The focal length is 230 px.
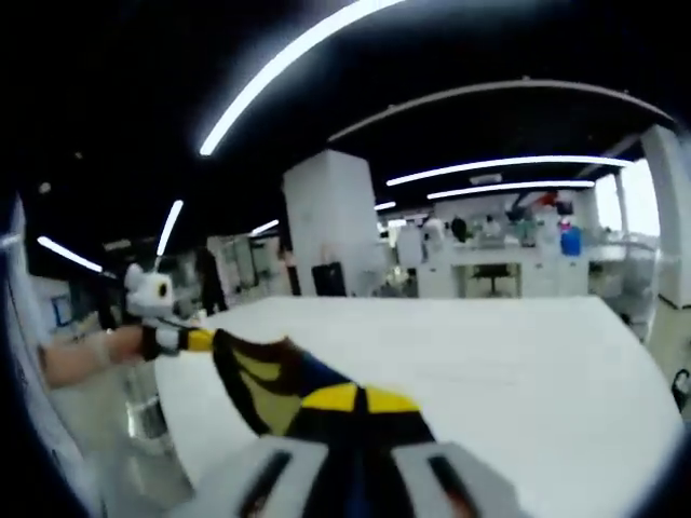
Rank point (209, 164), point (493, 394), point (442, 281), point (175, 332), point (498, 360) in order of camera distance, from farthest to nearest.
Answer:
1. point (209, 164)
2. point (442, 281)
3. point (498, 360)
4. point (493, 394)
5. point (175, 332)

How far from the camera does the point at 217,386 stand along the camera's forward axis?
0.541 metres

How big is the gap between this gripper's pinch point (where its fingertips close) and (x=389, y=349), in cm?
59.9

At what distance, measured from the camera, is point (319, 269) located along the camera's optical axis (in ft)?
9.557

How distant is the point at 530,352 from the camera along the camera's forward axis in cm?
46.3

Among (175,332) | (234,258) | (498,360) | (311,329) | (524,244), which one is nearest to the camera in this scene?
(175,332)

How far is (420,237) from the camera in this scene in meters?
2.501

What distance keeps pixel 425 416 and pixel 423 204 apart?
21.060 feet

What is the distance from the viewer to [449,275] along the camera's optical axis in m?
2.292

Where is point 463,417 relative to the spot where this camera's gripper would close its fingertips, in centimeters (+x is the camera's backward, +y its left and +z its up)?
(-21.2, -19.7, -21.2)

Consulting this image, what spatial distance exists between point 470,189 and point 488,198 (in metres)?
0.672

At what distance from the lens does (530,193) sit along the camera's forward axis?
186.81 inches

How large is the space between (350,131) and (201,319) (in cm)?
284.0

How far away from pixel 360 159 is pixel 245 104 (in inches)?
90.14

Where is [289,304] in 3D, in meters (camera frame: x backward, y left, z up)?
(-1.513, 0.454, -0.183)

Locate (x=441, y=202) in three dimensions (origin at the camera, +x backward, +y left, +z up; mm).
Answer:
(-6154, -2550, 2276)

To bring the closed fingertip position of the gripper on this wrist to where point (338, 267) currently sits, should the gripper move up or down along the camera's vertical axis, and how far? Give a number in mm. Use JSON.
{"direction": "up", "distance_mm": 202}

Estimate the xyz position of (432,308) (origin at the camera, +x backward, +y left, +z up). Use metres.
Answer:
(-1.000, -0.355, -0.137)

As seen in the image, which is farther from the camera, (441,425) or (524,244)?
(524,244)

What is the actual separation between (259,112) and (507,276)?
4002mm

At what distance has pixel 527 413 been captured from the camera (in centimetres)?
27.9

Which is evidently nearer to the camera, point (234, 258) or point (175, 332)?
point (175, 332)

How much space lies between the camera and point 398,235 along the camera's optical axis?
2.599 metres

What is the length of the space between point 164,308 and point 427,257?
2598 millimetres

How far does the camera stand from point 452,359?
55.1 centimetres

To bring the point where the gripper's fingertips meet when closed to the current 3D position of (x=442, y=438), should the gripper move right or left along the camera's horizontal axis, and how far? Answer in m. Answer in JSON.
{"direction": "right", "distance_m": 0.140}

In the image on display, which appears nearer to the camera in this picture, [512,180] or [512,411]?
[512,411]
